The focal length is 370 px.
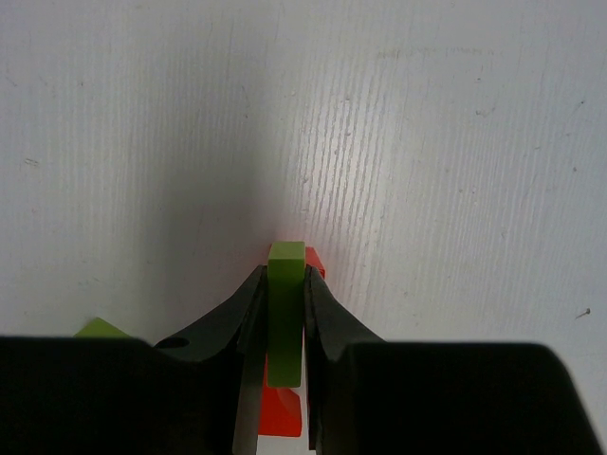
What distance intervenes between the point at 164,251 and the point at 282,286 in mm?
102

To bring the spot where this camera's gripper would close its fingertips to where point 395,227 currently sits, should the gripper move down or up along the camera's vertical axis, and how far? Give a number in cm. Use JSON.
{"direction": "up", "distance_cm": 2.0}

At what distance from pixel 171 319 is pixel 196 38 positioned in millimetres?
152

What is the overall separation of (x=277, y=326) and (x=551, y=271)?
0.18m

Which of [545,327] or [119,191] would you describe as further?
[545,327]

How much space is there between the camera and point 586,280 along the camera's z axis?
22.4cm

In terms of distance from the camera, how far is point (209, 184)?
0.20m

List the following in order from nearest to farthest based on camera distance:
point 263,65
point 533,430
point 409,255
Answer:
1. point 533,430
2. point 263,65
3. point 409,255

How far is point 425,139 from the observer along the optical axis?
0.667ft

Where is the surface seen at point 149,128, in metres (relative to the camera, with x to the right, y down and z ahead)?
(-0.081, -0.055, 0.193)

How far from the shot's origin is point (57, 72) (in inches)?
7.29

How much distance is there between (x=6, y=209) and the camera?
19.4 centimetres

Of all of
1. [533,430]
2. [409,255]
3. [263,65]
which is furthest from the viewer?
[409,255]

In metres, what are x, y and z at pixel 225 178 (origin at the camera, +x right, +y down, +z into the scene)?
(-0.042, -0.029, 0.200)

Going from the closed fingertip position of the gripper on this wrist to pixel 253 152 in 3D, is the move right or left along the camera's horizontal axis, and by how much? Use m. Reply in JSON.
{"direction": "left", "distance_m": 0.020}

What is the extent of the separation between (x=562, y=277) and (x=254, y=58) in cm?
21.9

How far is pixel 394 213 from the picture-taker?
0.21 meters

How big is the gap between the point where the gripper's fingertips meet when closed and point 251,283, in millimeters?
30

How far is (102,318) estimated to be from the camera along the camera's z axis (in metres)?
0.21

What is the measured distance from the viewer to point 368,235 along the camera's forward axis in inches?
8.27

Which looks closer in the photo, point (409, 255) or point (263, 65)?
point (263, 65)

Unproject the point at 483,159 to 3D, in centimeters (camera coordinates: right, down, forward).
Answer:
(10.1, -4.1, 20.7)

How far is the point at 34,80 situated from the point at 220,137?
0.10m

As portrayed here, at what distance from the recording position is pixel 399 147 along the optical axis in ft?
0.67

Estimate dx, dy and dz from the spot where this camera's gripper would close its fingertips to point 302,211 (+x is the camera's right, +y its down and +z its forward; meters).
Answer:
(0.005, -0.028, 0.056)

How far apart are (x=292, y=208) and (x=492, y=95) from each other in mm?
126

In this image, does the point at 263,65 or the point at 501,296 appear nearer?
the point at 263,65
